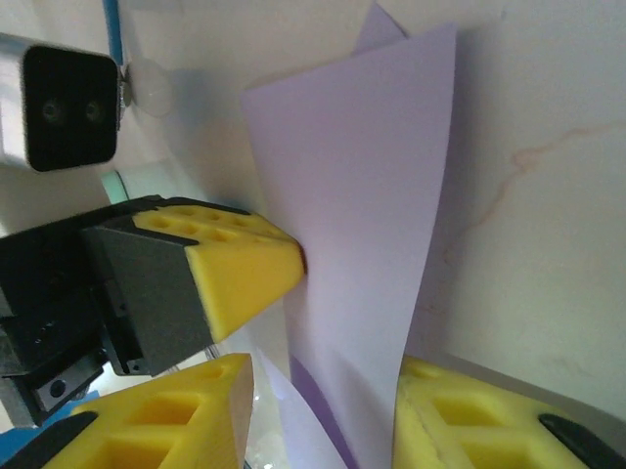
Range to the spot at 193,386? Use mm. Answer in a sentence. Measured from the camera, the spot at 193,386 is 74 millimeters away.
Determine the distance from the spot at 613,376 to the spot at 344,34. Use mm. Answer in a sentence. The real-world distance between the spot at 613,376 and the spot at 344,34 is approximately 89 millimeters.
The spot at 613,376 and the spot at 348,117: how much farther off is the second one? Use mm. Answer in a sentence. Relative to the spot at 613,376, the spot at 348,117 is further back by 34 millimeters.
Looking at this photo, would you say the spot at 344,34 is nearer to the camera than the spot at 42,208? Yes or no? Yes
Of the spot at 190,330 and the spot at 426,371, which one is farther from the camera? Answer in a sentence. Given the spot at 426,371 and the spot at 190,330, the farther one from the lens is the spot at 190,330.
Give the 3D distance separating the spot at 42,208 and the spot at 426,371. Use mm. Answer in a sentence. The actual distance between the spot at 42,208 and the spot at 426,371 is close to 144 millimeters.
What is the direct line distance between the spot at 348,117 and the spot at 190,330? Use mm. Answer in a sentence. The spot at 348,117 and the spot at 190,330 sit about 85 millimeters from each other.
